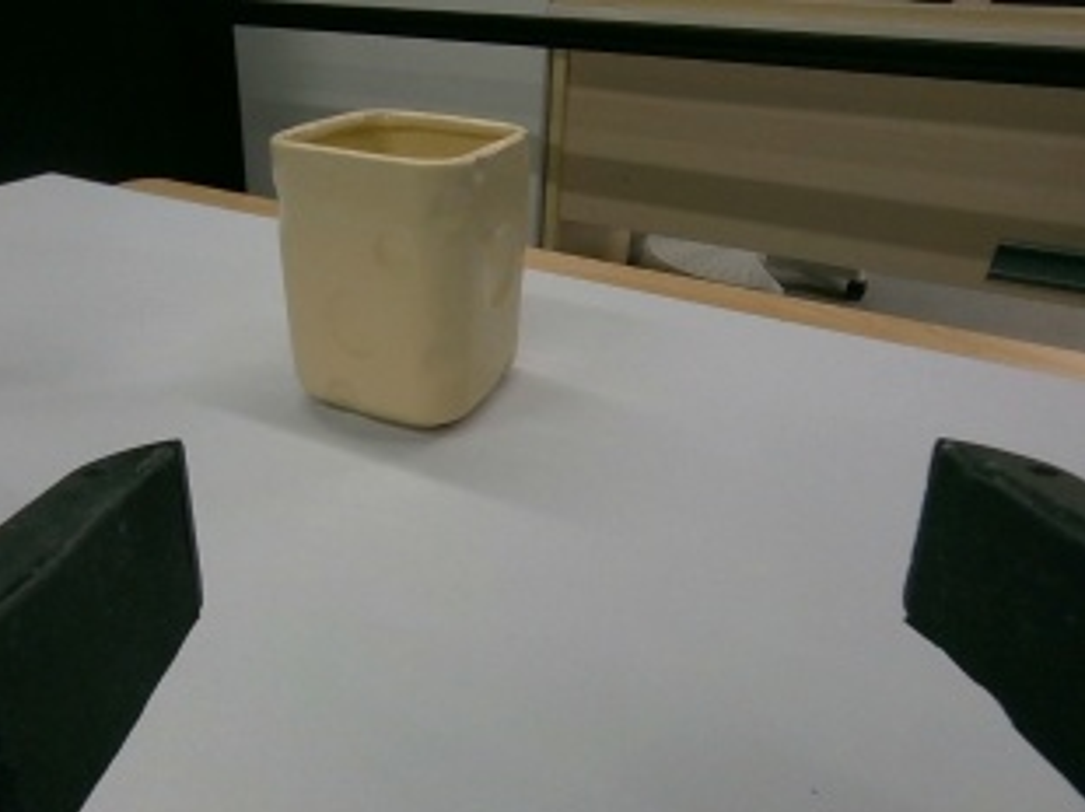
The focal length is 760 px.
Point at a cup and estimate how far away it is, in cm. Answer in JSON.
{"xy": [400, 264], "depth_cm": 26.8}
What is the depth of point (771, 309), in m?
0.484
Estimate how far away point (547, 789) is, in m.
0.179
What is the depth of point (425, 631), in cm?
22.0
